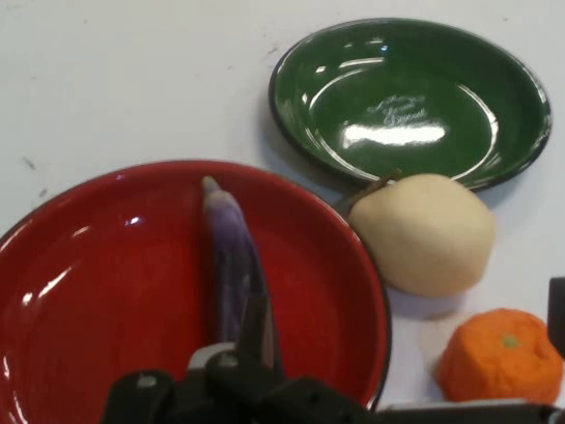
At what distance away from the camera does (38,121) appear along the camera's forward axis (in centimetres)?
51.4

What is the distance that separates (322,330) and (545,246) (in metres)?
0.176

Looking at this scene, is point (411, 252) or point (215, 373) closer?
point (215, 373)

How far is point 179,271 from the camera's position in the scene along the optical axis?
0.416 meters

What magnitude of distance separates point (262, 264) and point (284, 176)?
8.9 centimetres

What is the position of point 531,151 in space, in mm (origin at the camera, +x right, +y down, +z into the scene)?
(183, -44, 460)

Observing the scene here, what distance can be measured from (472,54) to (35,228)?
38.9cm

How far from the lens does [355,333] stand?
1.224ft

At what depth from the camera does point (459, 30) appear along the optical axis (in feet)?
1.857

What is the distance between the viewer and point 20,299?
0.390 m

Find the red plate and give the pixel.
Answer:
[83,290]

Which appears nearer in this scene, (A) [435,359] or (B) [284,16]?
(A) [435,359]

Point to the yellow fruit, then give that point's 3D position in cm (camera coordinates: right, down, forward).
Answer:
(428,234), at (8.6, 1.3, 37.0)

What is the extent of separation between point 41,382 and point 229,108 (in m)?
0.268

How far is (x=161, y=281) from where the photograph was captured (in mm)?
411

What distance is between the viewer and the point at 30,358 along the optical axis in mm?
372

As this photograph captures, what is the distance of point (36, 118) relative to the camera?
0.517m

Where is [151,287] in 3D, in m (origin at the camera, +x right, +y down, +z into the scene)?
(-0.084, 0.049, 0.407)

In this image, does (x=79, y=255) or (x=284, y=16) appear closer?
(x=79, y=255)
